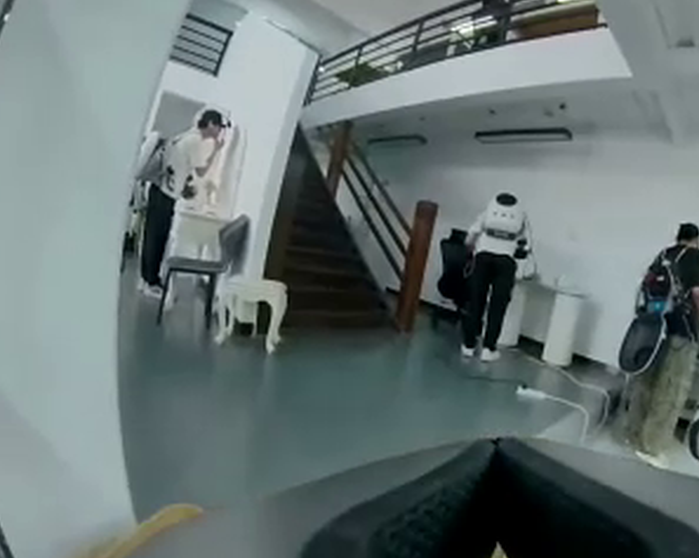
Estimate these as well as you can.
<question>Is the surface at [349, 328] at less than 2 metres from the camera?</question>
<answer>nope</answer>
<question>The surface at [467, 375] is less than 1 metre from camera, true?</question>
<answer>nope</answer>
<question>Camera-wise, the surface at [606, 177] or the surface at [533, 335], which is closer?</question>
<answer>the surface at [606, 177]</answer>
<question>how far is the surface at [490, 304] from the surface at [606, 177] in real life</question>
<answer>1.98 metres</answer>
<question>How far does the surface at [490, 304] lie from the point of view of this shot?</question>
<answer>2.83 metres</answer>
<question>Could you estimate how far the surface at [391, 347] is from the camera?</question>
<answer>2.94 metres</answer>
